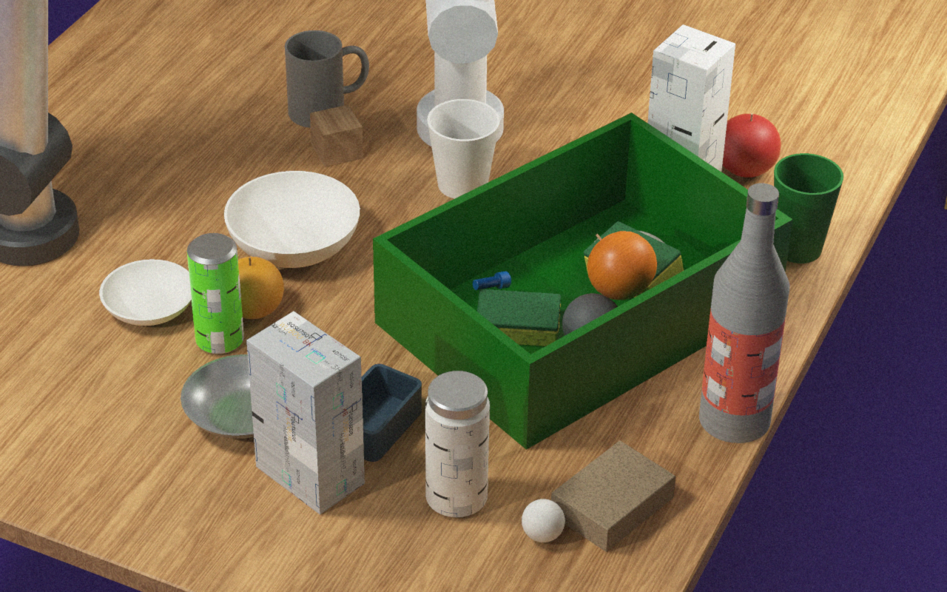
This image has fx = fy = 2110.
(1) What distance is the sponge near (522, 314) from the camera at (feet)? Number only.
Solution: 7.6
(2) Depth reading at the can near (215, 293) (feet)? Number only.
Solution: 7.4
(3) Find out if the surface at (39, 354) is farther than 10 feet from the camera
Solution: no
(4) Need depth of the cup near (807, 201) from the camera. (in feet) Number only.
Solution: 7.8
